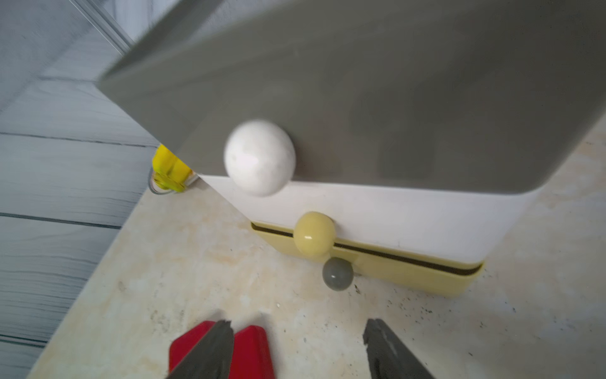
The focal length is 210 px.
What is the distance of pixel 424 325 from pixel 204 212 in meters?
0.34

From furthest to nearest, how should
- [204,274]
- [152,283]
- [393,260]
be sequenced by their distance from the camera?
1. [152,283]
2. [204,274]
3. [393,260]

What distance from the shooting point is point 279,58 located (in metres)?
0.06

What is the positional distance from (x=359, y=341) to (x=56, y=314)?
1.912 ft

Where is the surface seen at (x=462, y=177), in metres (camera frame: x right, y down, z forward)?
(0.057, -0.008, 0.074)

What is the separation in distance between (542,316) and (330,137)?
0.690 ft

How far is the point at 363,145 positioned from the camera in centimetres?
7.8

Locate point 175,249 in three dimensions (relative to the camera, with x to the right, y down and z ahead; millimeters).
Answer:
(-209, 74, 356)

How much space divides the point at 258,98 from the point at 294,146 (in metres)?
0.02

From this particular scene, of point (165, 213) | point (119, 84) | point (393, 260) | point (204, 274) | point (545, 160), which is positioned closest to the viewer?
point (545, 160)

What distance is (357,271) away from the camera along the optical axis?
7.98 inches

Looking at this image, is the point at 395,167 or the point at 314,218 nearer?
the point at 395,167

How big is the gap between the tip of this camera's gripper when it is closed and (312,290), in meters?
0.14

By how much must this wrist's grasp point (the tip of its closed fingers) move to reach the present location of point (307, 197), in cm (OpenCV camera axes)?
(0.4, -5.3, 2.9)

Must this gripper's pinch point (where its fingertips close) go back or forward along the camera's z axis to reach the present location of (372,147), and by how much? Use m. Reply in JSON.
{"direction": "back", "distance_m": 0.018}

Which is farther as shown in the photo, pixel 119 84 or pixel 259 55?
pixel 119 84

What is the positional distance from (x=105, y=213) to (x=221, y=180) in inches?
20.08

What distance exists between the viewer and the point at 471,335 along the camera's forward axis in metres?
0.17

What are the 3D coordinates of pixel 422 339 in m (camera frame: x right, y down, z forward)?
(0.102, 0.107, 0.176)

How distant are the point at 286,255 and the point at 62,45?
61.8cm

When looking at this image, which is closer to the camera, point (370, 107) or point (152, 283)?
point (370, 107)

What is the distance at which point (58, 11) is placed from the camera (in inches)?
16.72

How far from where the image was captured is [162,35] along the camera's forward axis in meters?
0.11

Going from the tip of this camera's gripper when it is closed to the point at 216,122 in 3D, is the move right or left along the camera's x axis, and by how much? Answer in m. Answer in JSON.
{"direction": "left", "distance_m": 0.037}

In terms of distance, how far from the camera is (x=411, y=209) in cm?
10.0

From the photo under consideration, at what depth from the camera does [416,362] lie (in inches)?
2.61

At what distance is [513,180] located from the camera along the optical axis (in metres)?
0.07
